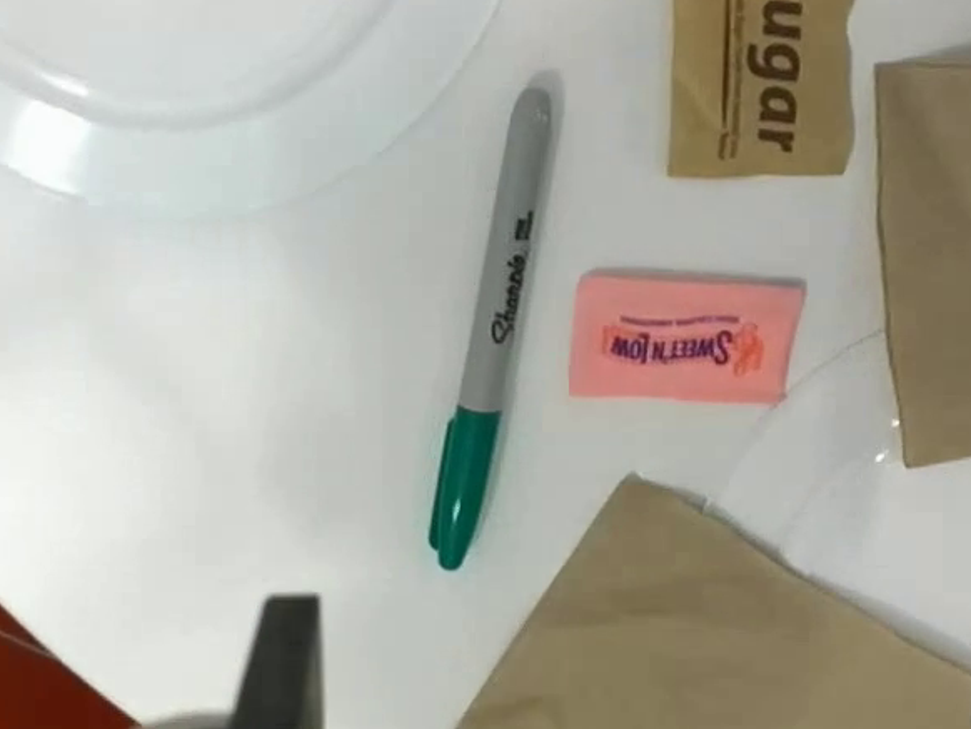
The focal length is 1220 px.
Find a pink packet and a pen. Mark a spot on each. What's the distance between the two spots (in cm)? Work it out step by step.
Pink packet: pixel (688, 336), depth ≈ 34.4 cm
Pen: pixel (496, 324), depth ≈ 33.6 cm
Difference across the image ≈ 5.4 cm
Depth difference = 34.4 - 33.6 = 0.8 cm
Distance = √(difference across the image² + depth difference²) = √(5.4² + 0.8²) = 5.5 cm
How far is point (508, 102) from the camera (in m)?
0.320
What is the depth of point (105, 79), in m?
0.310
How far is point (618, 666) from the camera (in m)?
0.383
